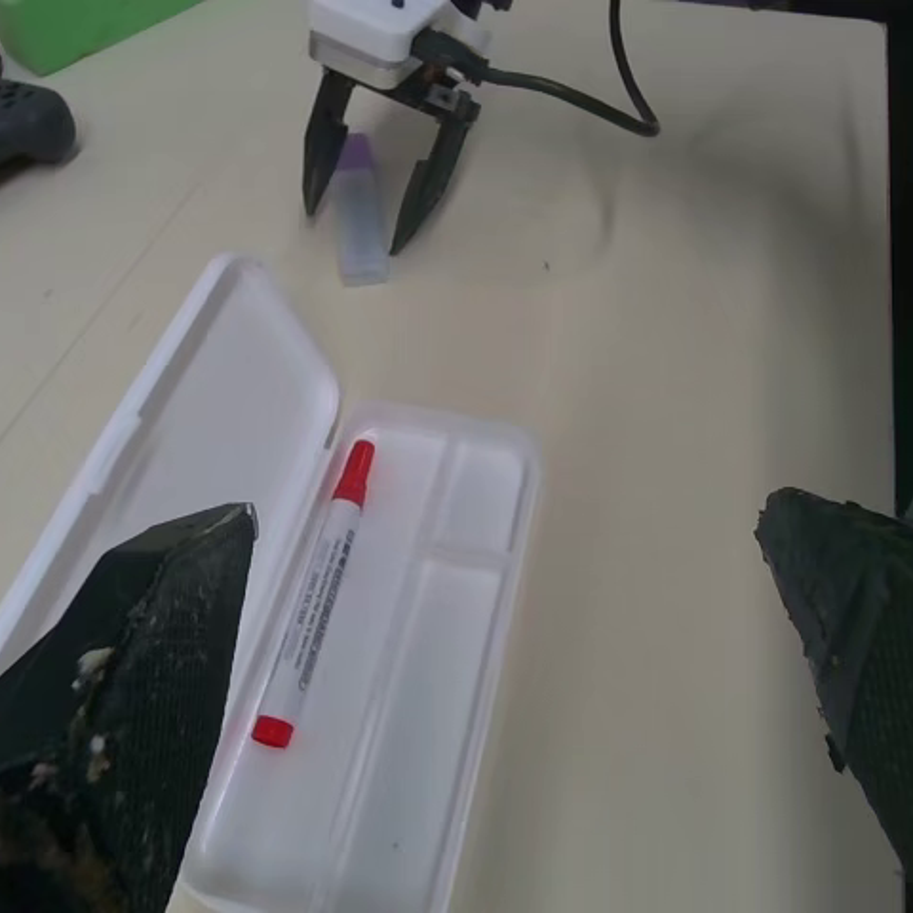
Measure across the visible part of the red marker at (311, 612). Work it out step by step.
Actual size ≈ 12.5 cm
Opposite edges: (268, 744), (368, 442)
Size in pixels = √((368 − 268)² + (744 − 442)²) = 318 px
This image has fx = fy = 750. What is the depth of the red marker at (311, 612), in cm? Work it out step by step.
Distance = focal length × actual size / size in pixels = 750 × 12.5 / 318 = 29.5 cm
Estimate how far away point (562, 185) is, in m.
0.420
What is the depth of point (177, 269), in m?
0.396
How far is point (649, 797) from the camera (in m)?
0.245
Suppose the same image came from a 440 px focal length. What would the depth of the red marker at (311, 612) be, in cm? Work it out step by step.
Distance = focal length × actual size / size in pixels = 440 × 12.5 / 318 = 17.3 cm
